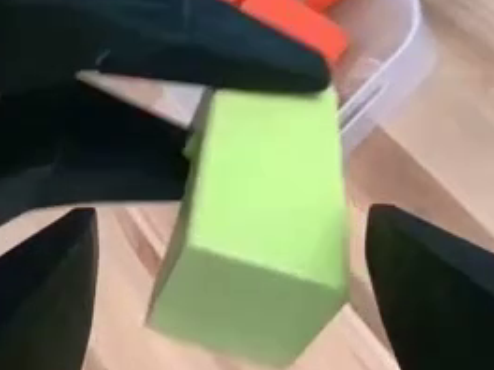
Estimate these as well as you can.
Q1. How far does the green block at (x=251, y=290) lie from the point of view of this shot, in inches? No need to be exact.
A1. It's roughly 4 inches from the lens.

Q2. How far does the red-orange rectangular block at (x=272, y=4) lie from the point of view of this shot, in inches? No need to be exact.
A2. It's roughly 15 inches from the lens.

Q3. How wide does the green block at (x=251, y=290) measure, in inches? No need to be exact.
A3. Best guess: 1 inch.

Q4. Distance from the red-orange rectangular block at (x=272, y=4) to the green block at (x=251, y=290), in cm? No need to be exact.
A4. It's about 29 centimetres.

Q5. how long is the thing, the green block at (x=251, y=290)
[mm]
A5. Probably 58 millimetres.

